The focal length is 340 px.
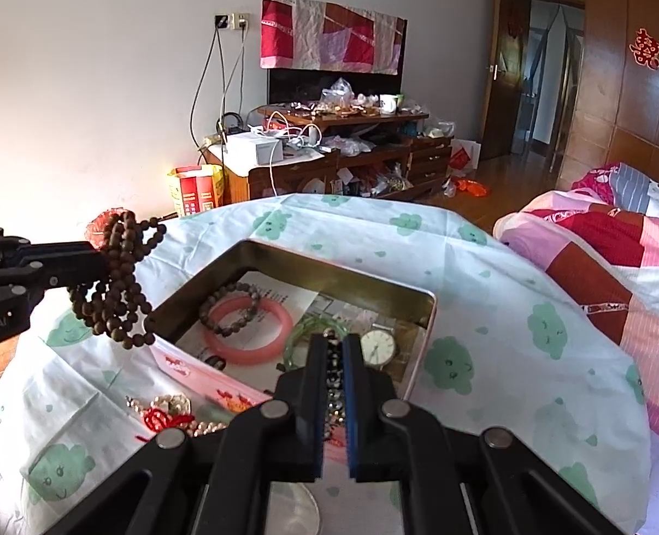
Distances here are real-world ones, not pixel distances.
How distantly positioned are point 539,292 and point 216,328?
0.333 metres

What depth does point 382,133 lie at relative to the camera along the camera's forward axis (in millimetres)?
1746

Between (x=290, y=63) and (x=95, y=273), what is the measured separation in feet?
4.924

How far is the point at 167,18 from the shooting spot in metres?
1.015

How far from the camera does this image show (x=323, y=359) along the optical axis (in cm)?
10.3

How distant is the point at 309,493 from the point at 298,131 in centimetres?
141.9

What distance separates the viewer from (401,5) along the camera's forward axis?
161.5 centimetres

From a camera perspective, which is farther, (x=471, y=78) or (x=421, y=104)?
(x=471, y=78)

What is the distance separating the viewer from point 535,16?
98.51 inches

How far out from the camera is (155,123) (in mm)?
1255

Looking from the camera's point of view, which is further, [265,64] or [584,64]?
[584,64]

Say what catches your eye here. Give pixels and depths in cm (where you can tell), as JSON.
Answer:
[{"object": "watch", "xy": [377, 348], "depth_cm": 25.3}, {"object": "smooth pink bangle", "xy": [253, 334]}, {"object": "open tin", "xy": [297, 263], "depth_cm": 31.8}]

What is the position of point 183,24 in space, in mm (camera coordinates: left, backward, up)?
(641, -1077, 1057)

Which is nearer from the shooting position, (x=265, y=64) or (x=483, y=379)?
(x=483, y=379)

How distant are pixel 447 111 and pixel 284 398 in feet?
9.122

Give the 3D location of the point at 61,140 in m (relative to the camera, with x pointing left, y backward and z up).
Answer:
(1.144, -1.007, 0.530)

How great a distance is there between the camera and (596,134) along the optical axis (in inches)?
76.69

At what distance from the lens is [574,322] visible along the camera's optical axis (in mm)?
276
